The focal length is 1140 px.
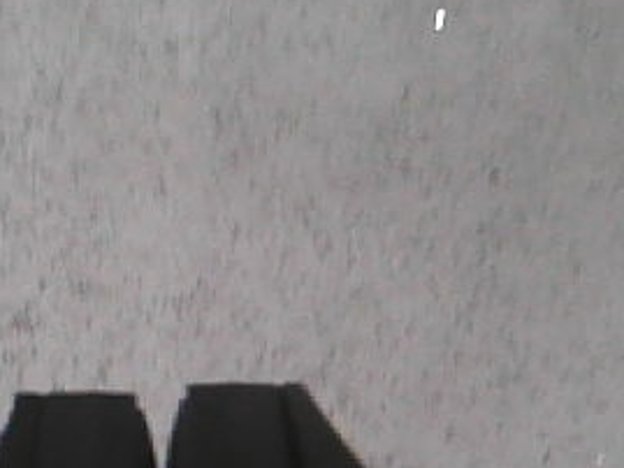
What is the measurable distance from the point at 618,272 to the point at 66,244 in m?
0.180

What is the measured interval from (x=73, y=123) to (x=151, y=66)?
0.139ft

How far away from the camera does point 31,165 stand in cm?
38.8

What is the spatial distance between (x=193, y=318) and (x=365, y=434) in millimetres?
63

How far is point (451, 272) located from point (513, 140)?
6.7 cm

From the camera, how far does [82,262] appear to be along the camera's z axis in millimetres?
367

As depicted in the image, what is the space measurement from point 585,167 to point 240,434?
33.8 centimetres

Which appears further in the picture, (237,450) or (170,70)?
(170,70)

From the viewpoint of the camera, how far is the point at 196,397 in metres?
0.109

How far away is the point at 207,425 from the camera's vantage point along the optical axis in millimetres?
105

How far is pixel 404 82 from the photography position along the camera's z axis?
438 mm

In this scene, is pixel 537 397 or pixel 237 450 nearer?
pixel 237 450

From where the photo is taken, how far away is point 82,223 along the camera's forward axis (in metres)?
0.376

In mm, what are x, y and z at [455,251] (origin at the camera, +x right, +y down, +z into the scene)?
(47, 5, 392)

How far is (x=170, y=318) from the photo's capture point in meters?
0.359

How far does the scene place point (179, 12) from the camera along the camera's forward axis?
44.6cm

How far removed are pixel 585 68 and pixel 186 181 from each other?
165mm

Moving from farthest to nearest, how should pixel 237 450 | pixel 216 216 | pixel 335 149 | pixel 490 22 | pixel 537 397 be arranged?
pixel 490 22, pixel 335 149, pixel 216 216, pixel 537 397, pixel 237 450

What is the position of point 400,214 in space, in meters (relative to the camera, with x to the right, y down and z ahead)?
(0.029, -0.007, 0.398)

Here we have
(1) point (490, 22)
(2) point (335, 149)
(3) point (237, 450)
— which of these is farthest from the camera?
(1) point (490, 22)

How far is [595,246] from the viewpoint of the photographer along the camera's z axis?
1.316 feet

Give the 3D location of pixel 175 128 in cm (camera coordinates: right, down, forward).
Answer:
(-4.9, -3.8, 40.9)
